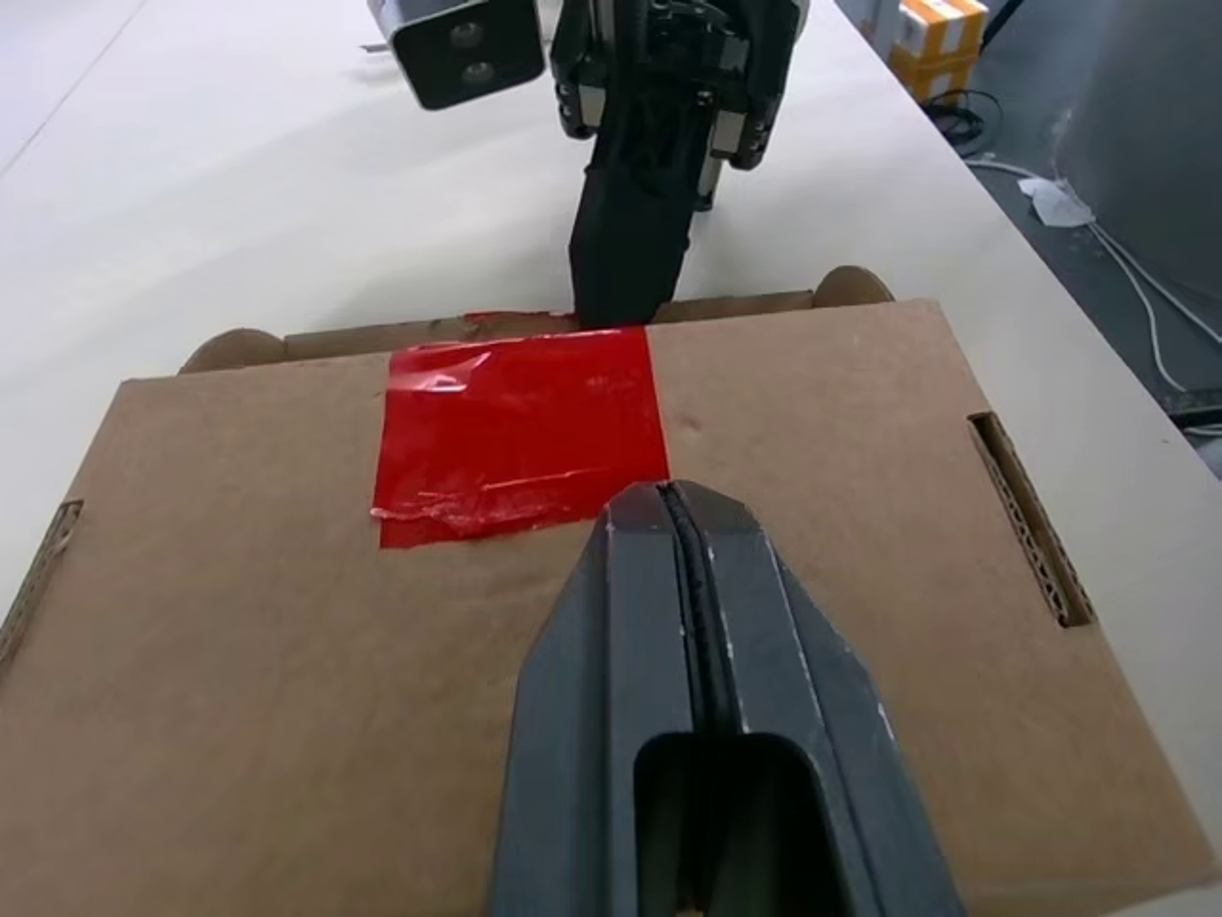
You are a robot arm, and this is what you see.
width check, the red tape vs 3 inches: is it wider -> No
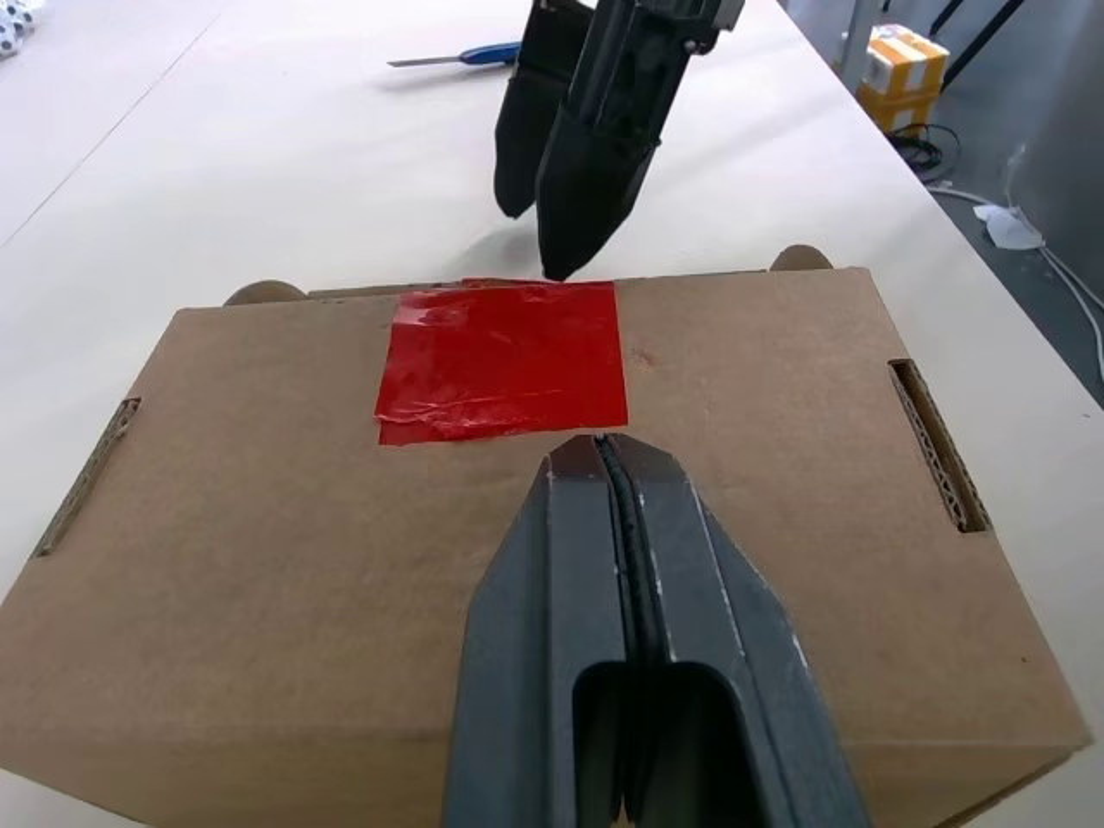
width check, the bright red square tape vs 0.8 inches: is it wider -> Yes
